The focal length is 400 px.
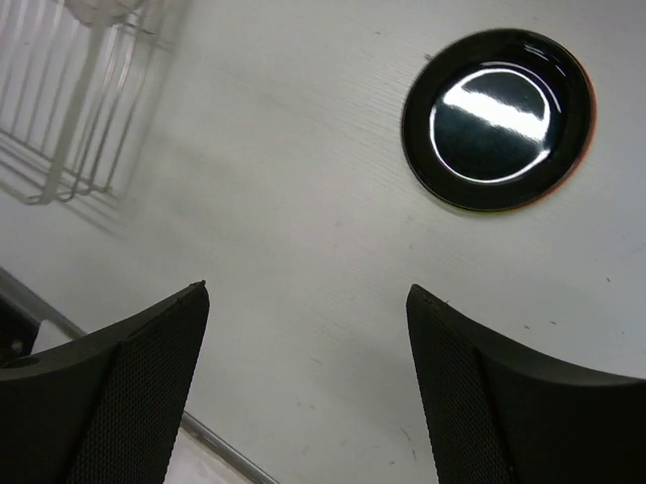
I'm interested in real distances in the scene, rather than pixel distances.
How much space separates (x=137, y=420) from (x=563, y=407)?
88mm

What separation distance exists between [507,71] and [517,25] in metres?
0.05

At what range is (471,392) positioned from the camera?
8.3cm

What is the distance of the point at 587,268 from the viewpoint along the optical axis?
0.34m

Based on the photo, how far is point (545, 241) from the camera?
349 millimetres

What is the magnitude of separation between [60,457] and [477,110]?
1.185ft

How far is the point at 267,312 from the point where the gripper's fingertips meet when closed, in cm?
30.5

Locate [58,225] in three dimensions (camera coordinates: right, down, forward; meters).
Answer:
(-0.367, -0.031, 0.541)

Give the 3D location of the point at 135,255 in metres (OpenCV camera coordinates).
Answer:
(-0.238, 0.010, 0.500)

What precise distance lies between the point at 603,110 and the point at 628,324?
182 mm

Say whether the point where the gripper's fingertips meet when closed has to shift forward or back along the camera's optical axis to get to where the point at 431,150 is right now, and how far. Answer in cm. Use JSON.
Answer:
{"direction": "forward", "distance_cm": 20.2}

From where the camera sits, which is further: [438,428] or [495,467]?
[438,428]

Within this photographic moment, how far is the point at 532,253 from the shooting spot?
1.158 ft

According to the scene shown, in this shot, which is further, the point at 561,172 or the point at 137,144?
the point at 137,144

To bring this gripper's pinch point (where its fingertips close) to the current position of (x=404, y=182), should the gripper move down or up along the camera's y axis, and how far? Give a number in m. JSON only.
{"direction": "up", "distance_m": 0.081}

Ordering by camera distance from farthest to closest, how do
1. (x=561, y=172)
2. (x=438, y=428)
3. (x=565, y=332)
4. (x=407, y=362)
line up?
1. (x=407, y=362)
2. (x=565, y=332)
3. (x=561, y=172)
4. (x=438, y=428)

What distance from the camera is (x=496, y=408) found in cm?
7.2

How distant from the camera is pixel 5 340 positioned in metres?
0.58

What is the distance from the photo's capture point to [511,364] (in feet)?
0.25

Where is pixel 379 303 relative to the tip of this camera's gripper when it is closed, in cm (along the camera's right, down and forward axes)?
(6.3, 3.9, 25.3)

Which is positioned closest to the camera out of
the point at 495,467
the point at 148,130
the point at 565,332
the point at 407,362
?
the point at 495,467

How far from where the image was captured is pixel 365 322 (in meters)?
0.41

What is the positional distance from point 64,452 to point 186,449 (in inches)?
19.38

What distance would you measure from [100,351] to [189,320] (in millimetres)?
45

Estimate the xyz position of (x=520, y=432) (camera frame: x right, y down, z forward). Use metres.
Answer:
(0.032, 0.030, 0.063)

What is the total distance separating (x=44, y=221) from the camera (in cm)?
54.9

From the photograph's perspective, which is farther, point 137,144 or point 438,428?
point 137,144
